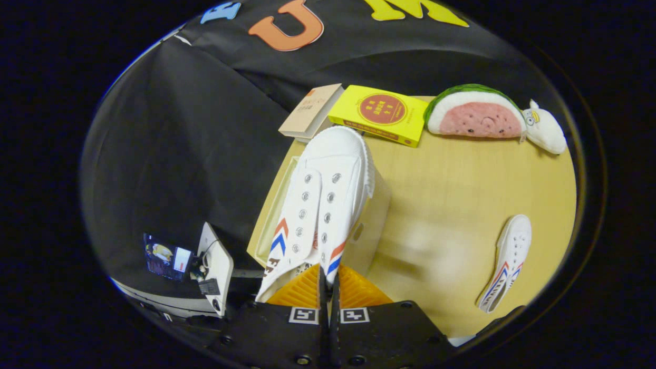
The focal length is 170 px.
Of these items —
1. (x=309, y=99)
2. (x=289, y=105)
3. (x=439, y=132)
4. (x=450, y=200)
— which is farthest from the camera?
(x=289, y=105)

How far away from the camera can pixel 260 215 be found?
2.071 feet

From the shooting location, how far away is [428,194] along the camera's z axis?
337 millimetres

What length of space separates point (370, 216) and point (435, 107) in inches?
13.09

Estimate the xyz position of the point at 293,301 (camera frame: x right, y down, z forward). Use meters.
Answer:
(-0.021, 0.078, 0.075)

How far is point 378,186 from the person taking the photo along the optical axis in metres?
0.30

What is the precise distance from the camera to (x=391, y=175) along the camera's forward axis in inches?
16.24

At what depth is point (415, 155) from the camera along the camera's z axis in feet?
1.31

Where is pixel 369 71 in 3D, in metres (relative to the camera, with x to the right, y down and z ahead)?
(0.152, -0.495, 0.494)

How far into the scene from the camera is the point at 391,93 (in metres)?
0.43

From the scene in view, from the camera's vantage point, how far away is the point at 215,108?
0.68 meters

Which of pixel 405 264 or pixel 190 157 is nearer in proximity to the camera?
pixel 405 264

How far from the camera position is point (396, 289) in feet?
0.87

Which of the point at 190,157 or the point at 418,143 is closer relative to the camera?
the point at 418,143

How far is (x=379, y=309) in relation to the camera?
5.8 cm

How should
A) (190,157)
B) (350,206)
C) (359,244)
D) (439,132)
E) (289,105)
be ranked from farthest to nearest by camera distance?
1. (289,105)
2. (190,157)
3. (439,132)
4. (359,244)
5. (350,206)

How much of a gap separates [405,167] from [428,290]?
13.42 inches

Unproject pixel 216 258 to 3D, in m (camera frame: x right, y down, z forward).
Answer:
(-0.570, 0.420, 0.645)

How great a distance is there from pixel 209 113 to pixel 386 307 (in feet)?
3.42

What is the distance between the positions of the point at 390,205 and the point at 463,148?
0.27 meters

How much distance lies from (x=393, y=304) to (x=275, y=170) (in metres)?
1.02

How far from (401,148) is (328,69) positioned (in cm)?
49.7

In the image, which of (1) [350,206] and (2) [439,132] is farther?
(2) [439,132]
